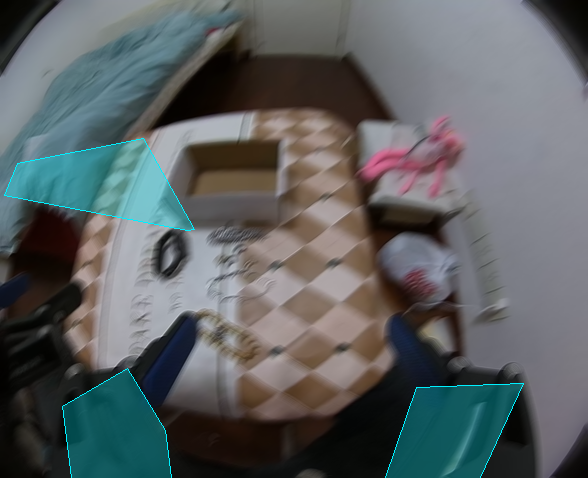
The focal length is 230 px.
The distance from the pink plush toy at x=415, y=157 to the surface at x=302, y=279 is 71.2 cm.
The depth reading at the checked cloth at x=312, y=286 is 31.3 cm.
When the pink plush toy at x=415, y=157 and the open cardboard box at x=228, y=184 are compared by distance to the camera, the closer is the open cardboard box.
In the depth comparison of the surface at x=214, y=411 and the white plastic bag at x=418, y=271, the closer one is the surface at x=214, y=411.
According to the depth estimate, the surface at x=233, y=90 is 130.4 cm from the camera.
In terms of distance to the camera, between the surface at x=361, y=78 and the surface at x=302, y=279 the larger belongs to the surface at x=361, y=78.
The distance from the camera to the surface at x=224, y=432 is 54.4 cm.
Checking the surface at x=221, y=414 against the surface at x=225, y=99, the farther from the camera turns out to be the surface at x=225, y=99.
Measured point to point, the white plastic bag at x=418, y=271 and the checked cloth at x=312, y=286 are 47.8 cm apart.
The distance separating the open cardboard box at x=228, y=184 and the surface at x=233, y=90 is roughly 141.7 cm.
